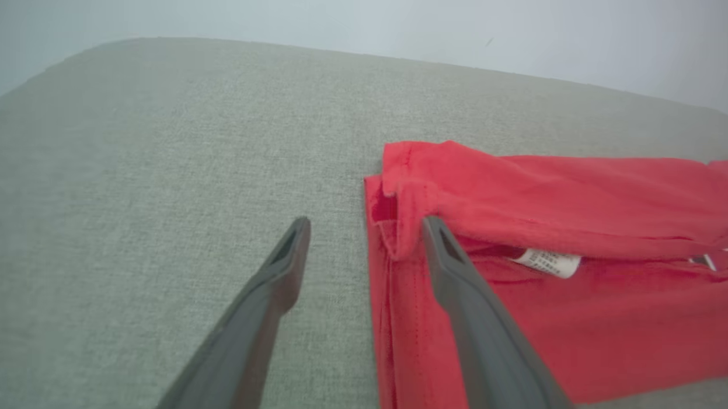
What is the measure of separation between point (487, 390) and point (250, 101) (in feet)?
0.823

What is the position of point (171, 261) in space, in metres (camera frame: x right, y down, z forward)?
(-0.097, 0.029, 0.139)

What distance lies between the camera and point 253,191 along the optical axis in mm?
173

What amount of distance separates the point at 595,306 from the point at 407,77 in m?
0.265

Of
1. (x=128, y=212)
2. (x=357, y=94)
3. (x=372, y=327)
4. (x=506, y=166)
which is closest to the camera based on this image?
(x=372, y=327)

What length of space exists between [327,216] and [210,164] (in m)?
0.087

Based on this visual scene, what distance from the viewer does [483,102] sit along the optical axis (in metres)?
0.283

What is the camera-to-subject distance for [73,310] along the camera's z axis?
120mm

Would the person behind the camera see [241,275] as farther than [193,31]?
No

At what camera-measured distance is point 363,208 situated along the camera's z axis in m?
0.173

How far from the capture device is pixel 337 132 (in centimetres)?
21.9

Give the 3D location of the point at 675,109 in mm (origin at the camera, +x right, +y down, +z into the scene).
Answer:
(429, -132, 371)

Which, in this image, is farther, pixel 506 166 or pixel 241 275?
pixel 506 166

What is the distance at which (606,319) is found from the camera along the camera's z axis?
13.4cm

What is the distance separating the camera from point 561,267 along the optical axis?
0.455 ft

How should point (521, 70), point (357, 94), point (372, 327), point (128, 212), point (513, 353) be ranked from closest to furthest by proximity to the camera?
point (513, 353) < point (372, 327) < point (128, 212) < point (357, 94) < point (521, 70)

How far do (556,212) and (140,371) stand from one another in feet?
0.749

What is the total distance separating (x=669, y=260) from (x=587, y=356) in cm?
8.5

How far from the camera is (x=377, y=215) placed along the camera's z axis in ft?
0.531

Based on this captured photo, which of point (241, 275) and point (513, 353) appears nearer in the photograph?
point (513, 353)

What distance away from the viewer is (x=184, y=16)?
0.497 m

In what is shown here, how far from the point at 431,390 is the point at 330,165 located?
0.141m

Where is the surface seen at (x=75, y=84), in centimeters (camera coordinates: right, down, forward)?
(-26.5, -11.1, 24.8)
